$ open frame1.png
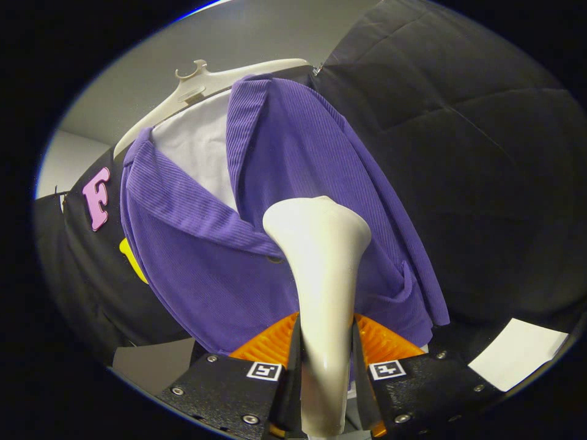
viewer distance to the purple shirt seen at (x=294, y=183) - 19.4 cm
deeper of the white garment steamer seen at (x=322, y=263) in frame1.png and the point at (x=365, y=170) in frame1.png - the point at (x=365, y=170) in frame1.png
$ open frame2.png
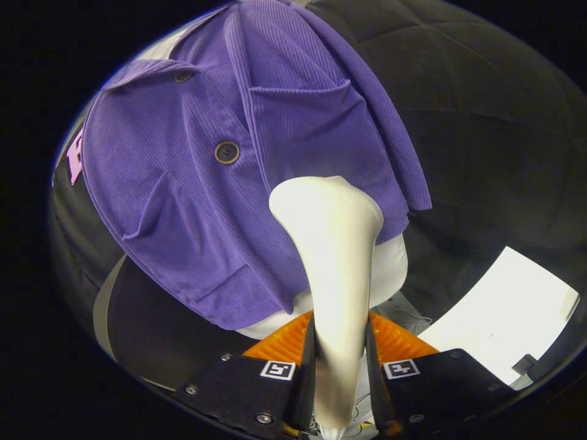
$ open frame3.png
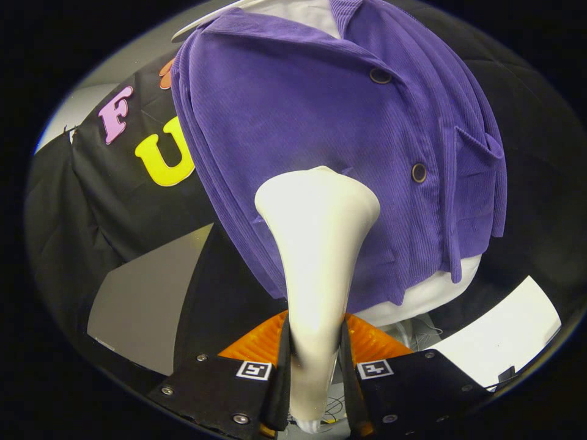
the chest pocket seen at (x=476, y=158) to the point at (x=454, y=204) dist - 7.0 cm
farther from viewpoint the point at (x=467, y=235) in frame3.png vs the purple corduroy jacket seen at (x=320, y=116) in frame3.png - the point at (x=467, y=235) in frame3.png
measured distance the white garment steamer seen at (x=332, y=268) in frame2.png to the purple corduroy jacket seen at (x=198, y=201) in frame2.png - 13.5 cm
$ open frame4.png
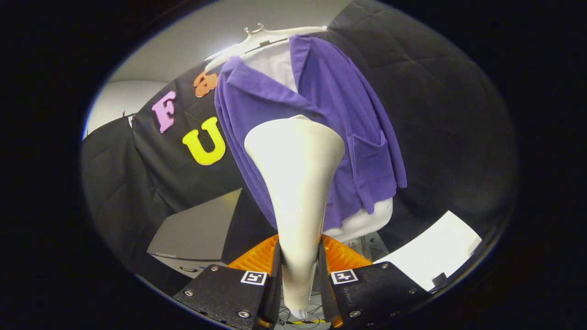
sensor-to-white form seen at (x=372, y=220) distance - 35.9 cm
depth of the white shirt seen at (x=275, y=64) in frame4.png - 25.9 cm
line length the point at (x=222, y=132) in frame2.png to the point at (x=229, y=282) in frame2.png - 16.2 cm
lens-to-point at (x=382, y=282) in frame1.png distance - 19.0 cm
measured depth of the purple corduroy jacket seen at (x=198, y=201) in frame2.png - 16.9 cm
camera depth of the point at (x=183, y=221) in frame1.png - 18.6 cm
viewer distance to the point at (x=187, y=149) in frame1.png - 21.1 cm
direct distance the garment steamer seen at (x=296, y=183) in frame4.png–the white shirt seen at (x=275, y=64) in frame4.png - 32.8 cm
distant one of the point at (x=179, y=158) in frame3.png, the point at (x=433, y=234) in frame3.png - the point at (x=179, y=158) in frame3.png
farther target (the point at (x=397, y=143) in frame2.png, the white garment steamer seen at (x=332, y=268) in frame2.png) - the point at (x=397, y=143) in frame2.png
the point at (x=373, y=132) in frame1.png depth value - 68.3 cm
